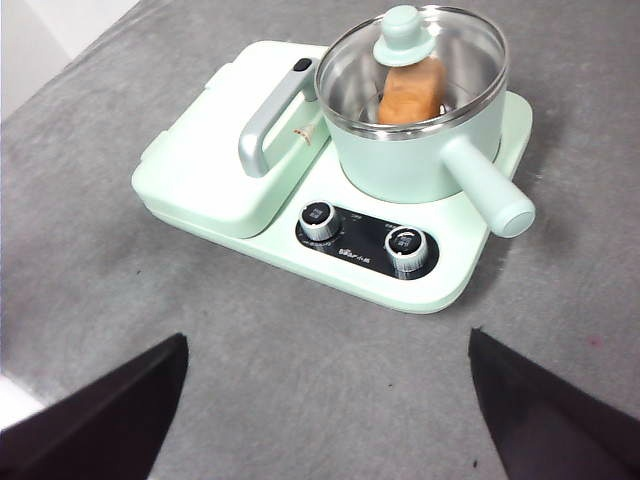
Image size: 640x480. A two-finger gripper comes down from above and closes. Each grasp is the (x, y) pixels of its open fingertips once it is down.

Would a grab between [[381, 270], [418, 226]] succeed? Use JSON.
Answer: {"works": false, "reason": "blocked"}

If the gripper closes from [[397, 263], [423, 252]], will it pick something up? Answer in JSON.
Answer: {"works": false, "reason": "too_narrow"}

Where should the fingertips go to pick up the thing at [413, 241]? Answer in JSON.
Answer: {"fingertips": [[374, 257], [440, 245]]}

